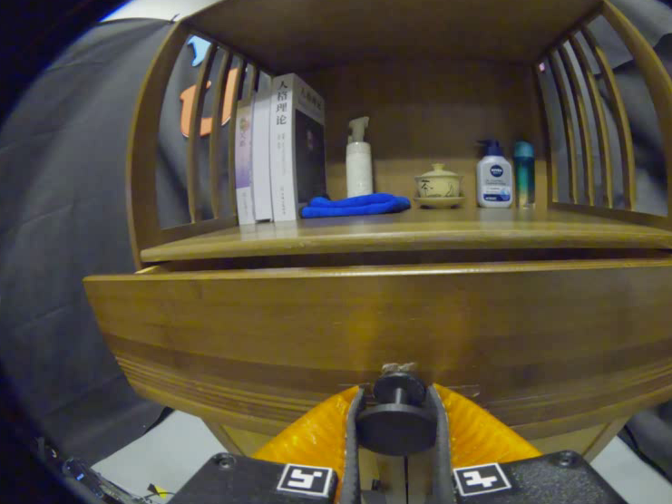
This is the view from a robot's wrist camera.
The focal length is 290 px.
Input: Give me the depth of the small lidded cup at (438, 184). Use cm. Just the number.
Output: 42.7
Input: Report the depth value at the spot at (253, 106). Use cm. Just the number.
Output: 39.4
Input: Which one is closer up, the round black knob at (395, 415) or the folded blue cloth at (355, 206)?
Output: round black knob
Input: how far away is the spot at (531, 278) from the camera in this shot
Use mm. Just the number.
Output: 123
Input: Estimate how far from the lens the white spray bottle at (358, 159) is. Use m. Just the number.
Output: 0.489
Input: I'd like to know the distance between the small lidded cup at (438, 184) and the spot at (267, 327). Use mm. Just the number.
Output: 369
